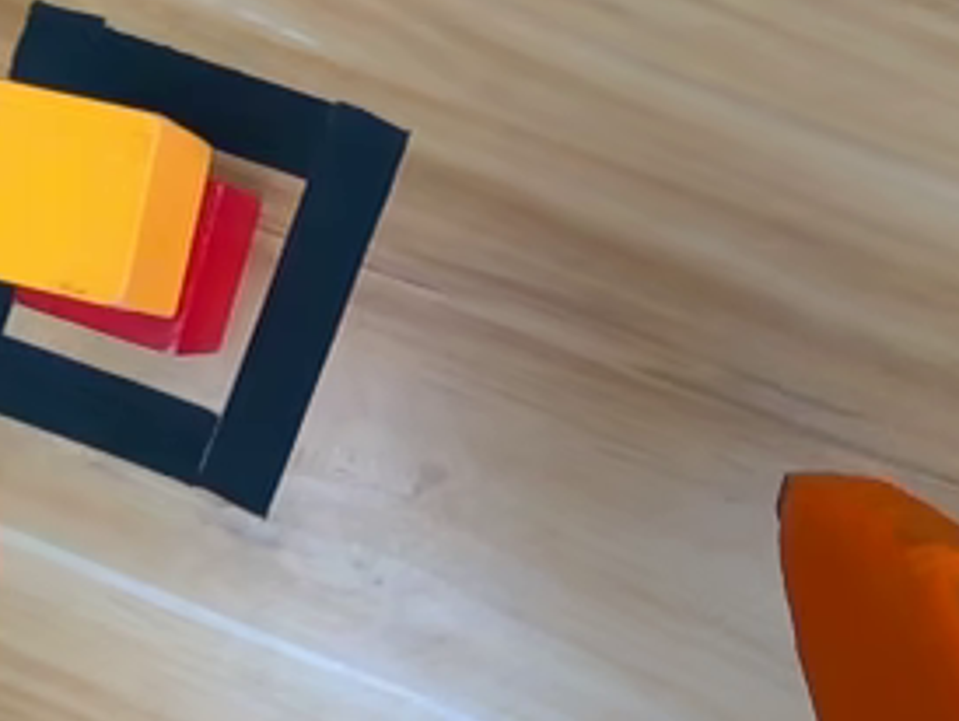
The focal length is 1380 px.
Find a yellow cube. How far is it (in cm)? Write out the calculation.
Pixel: (78, 194)
Edge pixels: (54, 290), (96, 102)
Size in the image = sqrt((96 - 54)^2 + (290 - 102)^2) = 193 px
Physical size: about 3.7 cm
Distance = focal length * physical size / size in the image = 1380 * 3.7 / 193 = 26.5 cm
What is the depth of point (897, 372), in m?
0.322
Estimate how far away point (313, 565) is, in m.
0.348
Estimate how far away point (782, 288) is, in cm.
32.5
